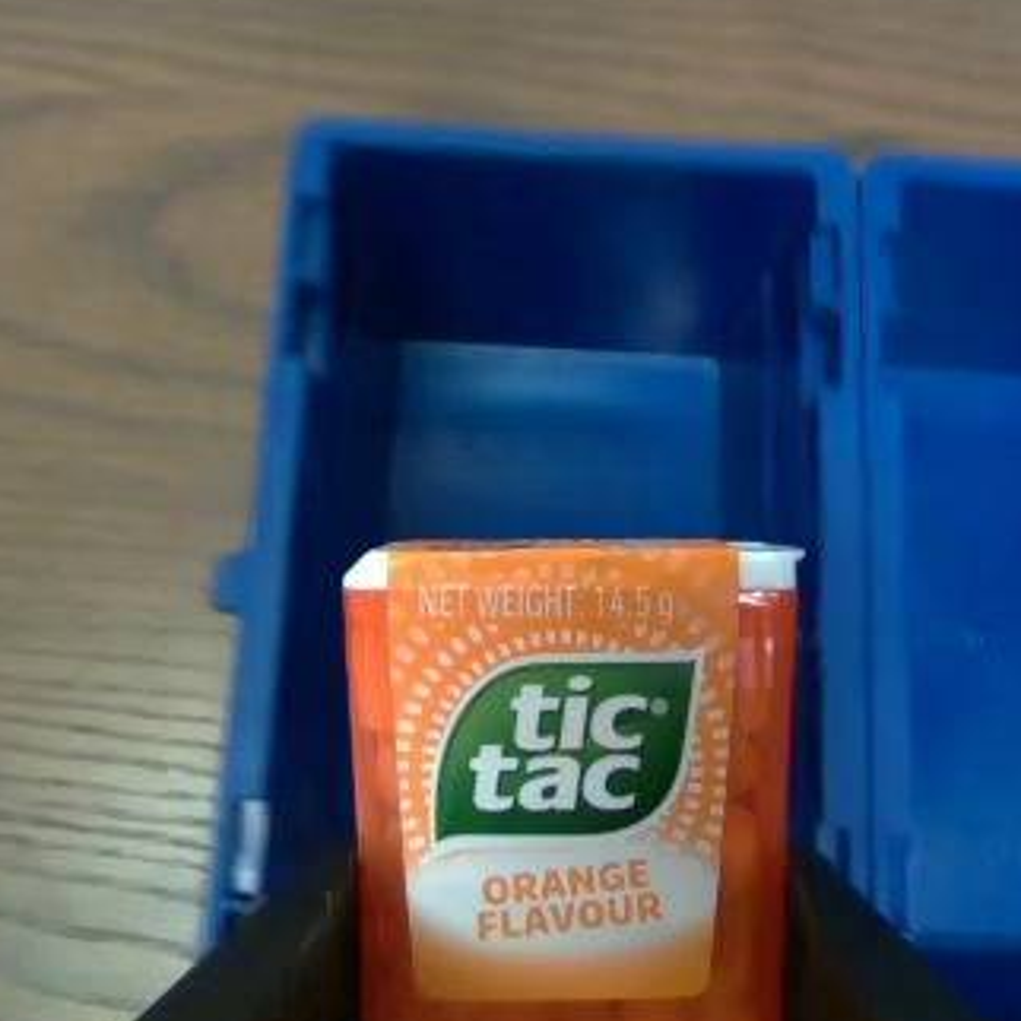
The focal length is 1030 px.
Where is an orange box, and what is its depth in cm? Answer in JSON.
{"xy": [569, 667], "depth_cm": 8.3}
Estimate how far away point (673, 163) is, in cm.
17.8
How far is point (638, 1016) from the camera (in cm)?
8.4
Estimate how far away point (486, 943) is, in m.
0.084
